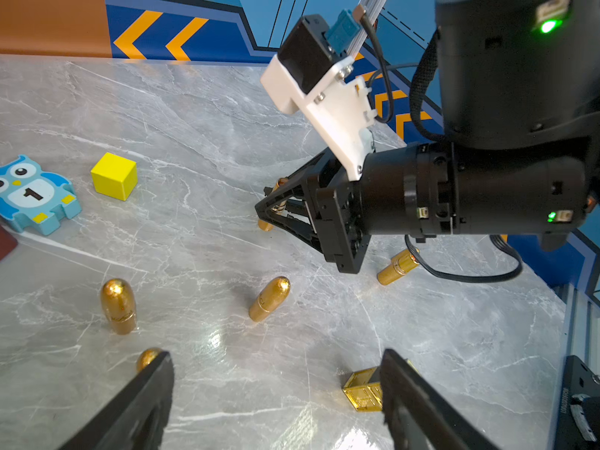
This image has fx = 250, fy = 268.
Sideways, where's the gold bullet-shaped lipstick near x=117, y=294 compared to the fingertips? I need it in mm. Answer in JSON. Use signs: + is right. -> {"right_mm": -99}
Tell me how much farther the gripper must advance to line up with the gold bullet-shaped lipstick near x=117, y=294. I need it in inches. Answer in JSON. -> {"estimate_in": 2.2}
